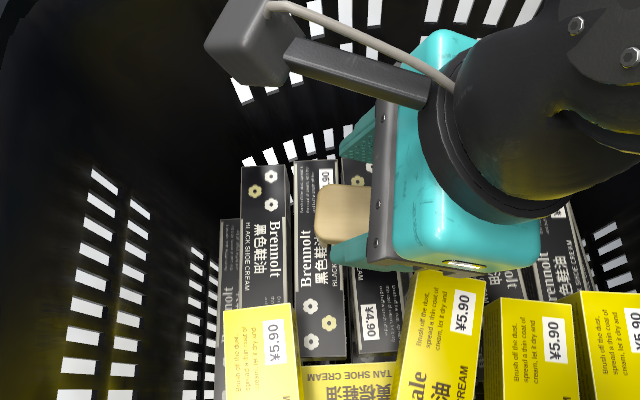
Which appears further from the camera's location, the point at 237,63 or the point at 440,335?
the point at 440,335

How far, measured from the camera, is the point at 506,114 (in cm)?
13.1

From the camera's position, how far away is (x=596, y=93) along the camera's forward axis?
0.108 m

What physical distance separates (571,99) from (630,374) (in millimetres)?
208

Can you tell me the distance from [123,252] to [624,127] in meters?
0.231

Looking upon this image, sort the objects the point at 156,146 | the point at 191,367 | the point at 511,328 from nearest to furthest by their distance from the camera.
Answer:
the point at 511,328 → the point at 156,146 → the point at 191,367

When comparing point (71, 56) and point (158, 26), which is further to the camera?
point (158, 26)

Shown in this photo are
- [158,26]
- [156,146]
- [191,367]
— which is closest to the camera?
[158,26]

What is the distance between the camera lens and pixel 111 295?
0.235 m

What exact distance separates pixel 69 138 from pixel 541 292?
0.947 ft

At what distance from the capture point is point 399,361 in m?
0.274

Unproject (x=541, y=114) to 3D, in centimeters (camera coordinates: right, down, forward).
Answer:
(5.9, -2.3, 12.5)

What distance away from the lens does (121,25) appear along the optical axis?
8.96 inches

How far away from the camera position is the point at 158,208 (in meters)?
0.296

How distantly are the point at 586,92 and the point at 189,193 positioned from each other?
284mm

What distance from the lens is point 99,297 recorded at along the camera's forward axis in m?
0.225

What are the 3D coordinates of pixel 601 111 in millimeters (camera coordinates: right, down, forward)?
(65, -21, 109)

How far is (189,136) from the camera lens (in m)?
0.313

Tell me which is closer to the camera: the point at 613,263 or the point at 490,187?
the point at 490,187

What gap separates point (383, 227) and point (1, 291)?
14.7cm

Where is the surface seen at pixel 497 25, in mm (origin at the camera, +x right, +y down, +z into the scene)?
(108, -106, 285)

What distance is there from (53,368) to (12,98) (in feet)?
0.357

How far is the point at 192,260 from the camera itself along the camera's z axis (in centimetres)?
34.2
